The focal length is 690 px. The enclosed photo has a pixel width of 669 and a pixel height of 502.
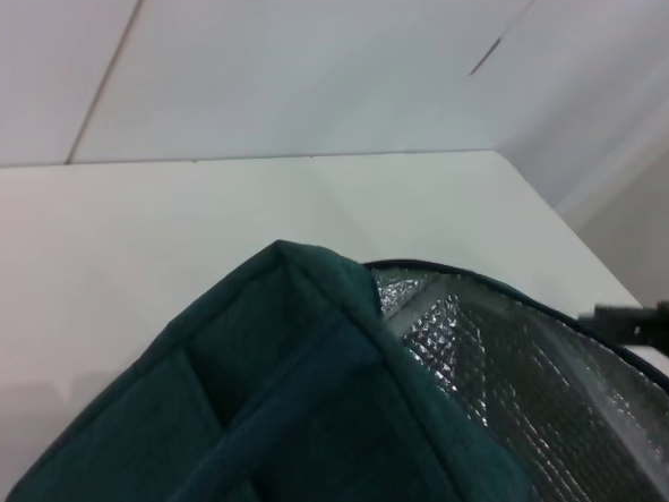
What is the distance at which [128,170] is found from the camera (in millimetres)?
455

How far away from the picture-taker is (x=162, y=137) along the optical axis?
1.497 feet

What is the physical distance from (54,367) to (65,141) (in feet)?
0.467

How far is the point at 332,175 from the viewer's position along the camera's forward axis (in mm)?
604

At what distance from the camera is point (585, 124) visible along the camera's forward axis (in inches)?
39.76

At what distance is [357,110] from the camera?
578 millimetres

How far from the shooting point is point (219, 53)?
0.422 meters

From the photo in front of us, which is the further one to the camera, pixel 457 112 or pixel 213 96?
pixel 457 112

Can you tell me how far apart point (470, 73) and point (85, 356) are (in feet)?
1.466

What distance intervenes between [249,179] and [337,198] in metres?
0.089

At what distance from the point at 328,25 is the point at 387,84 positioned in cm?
12.2

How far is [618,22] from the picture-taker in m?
0.759

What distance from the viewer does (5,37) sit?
0.325 m

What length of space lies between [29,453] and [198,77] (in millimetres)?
238

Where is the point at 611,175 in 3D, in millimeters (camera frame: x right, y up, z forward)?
(552, 151, 1393)

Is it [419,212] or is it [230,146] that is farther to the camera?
[419,212]

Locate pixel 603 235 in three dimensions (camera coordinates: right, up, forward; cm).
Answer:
(63.8, 3.7, 165.3)

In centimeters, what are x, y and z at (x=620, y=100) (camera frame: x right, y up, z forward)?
(41.4, 21.8, 101.4)

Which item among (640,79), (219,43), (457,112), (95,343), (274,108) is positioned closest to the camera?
(95,343)

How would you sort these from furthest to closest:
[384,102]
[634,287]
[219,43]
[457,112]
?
[634,287]
[457,112]
[384,102]
[219,43]

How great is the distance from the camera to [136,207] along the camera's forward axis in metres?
0.437

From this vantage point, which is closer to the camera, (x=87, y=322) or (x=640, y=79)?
(x=87, y=322)

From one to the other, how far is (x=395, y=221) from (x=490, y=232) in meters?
0.146
